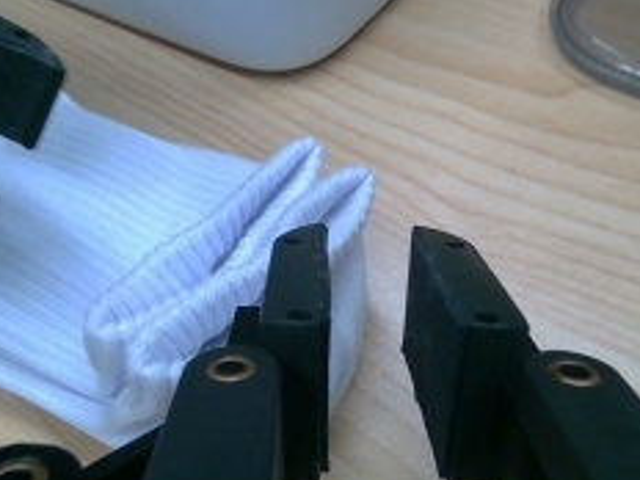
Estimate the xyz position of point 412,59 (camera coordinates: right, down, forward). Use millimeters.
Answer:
(32, -62, 208)

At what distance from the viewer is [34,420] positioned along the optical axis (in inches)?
5.63

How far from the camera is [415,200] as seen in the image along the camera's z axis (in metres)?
0.174

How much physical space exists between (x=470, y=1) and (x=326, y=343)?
18.6 centimetres

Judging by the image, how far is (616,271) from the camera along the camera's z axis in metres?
0.153

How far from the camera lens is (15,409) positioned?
148mm

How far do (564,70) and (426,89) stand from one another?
4.5 centimetres

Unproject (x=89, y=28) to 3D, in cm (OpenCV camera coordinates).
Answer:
(-9.1, -8.4, 23.9)

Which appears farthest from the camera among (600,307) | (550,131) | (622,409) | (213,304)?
(550,131)

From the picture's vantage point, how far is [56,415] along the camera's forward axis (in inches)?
5.36

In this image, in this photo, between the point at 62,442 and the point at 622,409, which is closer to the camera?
the point at 622,409

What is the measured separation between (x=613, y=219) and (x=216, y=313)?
0.111 m

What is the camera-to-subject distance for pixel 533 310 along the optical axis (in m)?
0.150

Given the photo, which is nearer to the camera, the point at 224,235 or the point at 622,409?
the point at 622,409

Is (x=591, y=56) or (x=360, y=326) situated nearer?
(x=360, y=326)

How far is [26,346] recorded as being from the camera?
15.3cm

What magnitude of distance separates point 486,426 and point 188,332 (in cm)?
6.3

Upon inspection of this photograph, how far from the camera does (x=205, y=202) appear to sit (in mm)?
176

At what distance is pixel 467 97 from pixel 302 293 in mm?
135

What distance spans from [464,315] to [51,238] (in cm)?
13.8

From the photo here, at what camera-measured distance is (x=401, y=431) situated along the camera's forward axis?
13.6 cm

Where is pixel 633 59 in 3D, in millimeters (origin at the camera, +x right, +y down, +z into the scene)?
(100, -57, 191)

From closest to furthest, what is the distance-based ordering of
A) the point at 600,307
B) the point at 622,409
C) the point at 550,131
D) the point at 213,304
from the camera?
1. the point at 622,409
2. the point at 213,304
3. the point at 600,307
4. the point at 550,131
